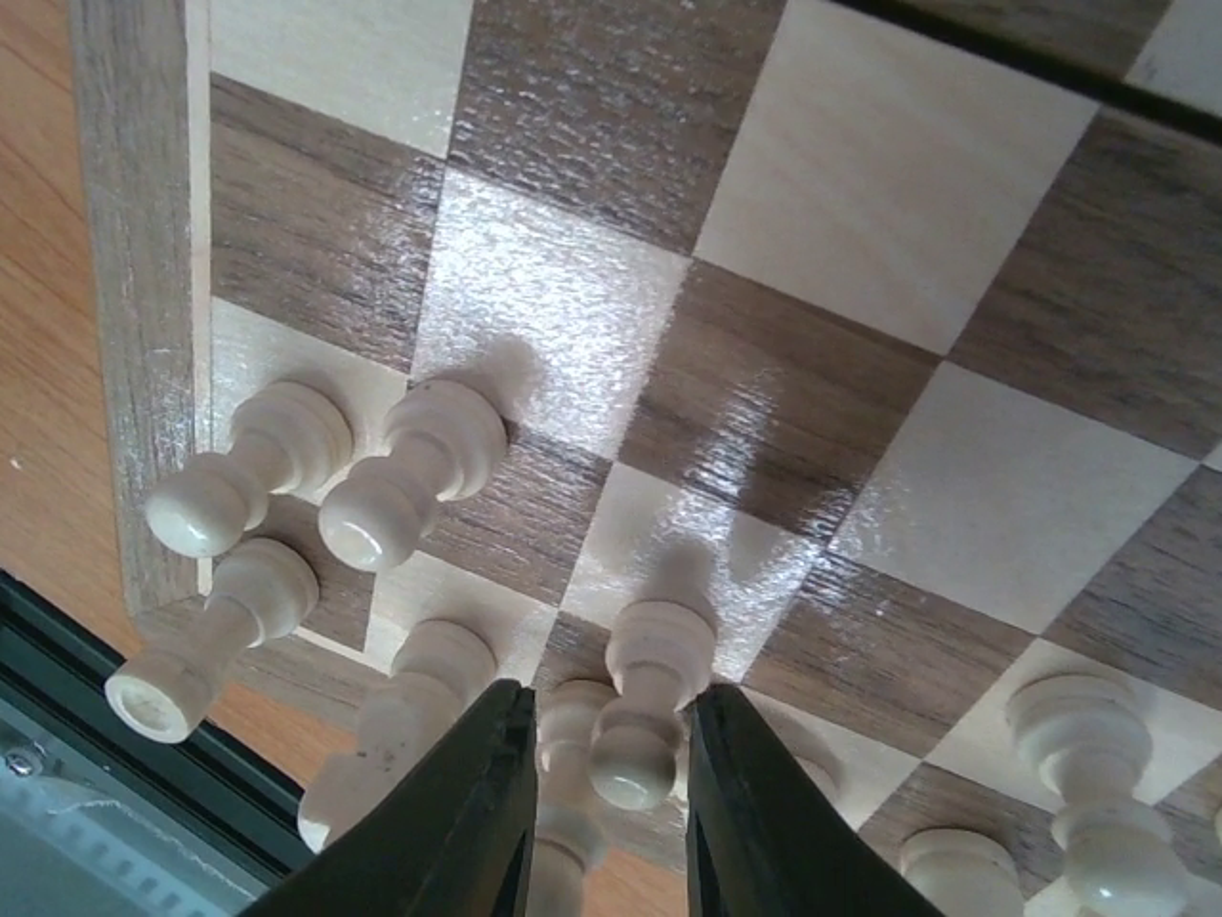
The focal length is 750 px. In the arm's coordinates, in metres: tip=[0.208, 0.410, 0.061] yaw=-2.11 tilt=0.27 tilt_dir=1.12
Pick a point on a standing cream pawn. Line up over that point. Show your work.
Standing cream pawn: at (640, 698)
Going straight down, the gripper lands at: (626, 695)
Offset right in the picture ≈ 0.002 m
Offset up in the picture ≈ -0.003 m
Picture right, in the arm's axes = (cos(yaw), sin(yaw)) = (cos(-2.11), sin(-2.11)) = (-0.513, -0.858)
Picture up, in the arm's axes = (-sin(yaw), cos(yaw)) = (0.858, -0.513)
Move = offset right · picture right + offset up · picture up = 0.002 · (-0.513, -0.858) + (-0.003) · (0.858, -0.513) = (-0.004, 0.000) m
Target = tip + move = (0.208, 0.410) + (-0.004, 0.000) = (0.204, 0.410) m
Length of the move = √((-0.004)² + 0.000²) = 0.004 m
Already lined up (within 0.02 m)? 0.004 < 0.02, so yes
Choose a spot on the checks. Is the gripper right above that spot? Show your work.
Checks: at (917, 211)
Going straight down, the gripper lands at: (626, 695)
Offset right in the picture ≈ 0.027 m
Offset up in the picture ≈ 0.058 m
Picture right, in the arm's axes = (cos(yaw), sin(yaw)) = (cos(-2.11), sin(-2.11)) = (-0.513, -0.858)
Picture up, in the arm's axes = (-sin(yaw), cos(yaw)) = (0.858, -0.513)
Move = offset right · picture right + offset up · picture up = 0.027 · (-0.513, -0.858) + 0.058 · (0.858, -0.513) = (0.036, -0.053) m
Target = tip + move = (0.208, 0.410) + (0.036, -0.053) = (0.244, 0.357) m
Length of the move = √(0.036² + (-0.053)²) = 0.064 m
Lined up (within 0.02 m)? 0.064 ≥ 0.02, so no
